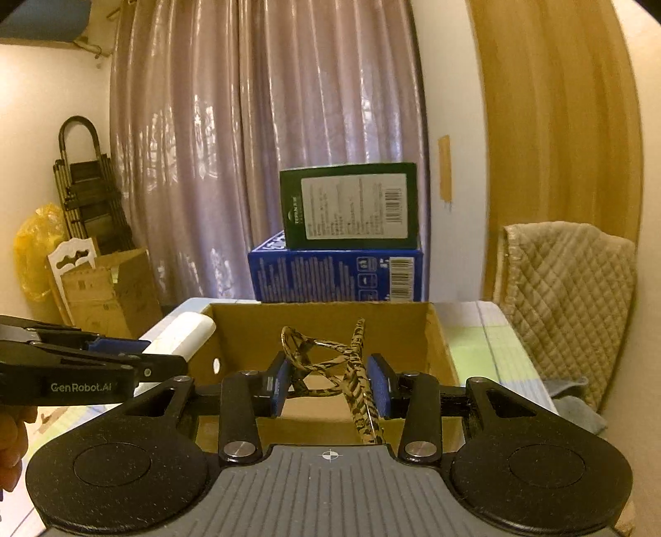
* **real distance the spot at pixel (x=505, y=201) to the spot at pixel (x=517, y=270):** 0.149 meters.
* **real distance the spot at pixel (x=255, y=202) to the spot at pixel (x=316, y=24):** 0.965 meters.
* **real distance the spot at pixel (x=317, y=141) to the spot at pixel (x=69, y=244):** 1.341 meters.
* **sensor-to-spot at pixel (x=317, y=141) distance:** 1.342 meters.
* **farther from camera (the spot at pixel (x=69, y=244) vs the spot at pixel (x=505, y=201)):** The spot at pixel (x=69, y=244).
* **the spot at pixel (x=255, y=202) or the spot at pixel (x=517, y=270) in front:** The spot at pixel (x=517, y=270).
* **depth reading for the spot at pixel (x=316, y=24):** 1.098 meters.
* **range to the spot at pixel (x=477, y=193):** 0.639 meters.
